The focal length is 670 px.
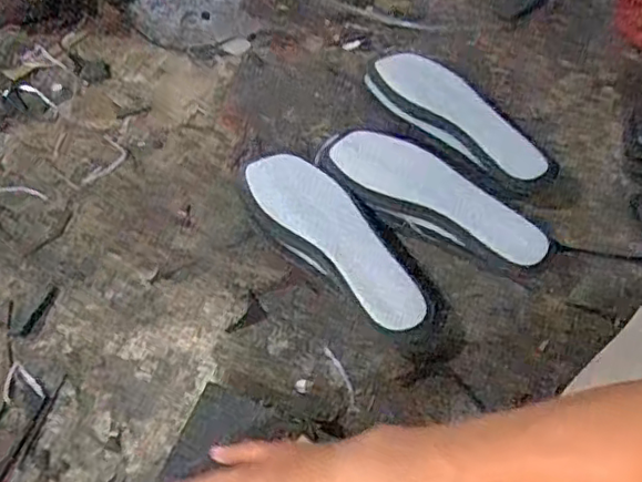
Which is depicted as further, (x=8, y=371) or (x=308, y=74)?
(x=308, y=74)

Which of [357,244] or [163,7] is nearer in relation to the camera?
[357,244]

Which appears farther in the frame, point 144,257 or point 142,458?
point 144,257

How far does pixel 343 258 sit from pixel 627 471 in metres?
0.318

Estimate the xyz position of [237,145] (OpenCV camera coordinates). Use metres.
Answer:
(-0.092, -0.105, 0.746)

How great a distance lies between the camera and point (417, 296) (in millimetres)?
596

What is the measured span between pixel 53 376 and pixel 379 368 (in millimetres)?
276

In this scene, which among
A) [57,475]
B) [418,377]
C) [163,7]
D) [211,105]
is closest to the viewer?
[57,475]

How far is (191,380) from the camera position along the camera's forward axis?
577mm

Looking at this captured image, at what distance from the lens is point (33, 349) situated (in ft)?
1.917

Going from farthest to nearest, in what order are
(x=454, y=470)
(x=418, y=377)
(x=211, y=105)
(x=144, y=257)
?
(x=211, y=105) > (x=144, y=257) > (x=418, y=377) > (x=454, y=470)

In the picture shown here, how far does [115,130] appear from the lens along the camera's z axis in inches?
29.26

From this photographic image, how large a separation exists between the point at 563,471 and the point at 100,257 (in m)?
0.462

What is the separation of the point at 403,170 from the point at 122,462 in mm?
377

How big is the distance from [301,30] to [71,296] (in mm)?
447

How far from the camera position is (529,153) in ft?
2.320

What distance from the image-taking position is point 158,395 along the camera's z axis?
1.870 ft

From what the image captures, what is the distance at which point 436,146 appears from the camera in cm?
72.7

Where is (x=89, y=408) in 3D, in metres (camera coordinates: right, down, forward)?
(-0.190, 0.138, 0.559)

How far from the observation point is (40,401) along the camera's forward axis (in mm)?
557

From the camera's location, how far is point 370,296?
59.7 centimetres

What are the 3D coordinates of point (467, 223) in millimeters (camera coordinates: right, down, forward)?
(143, -17, 655)
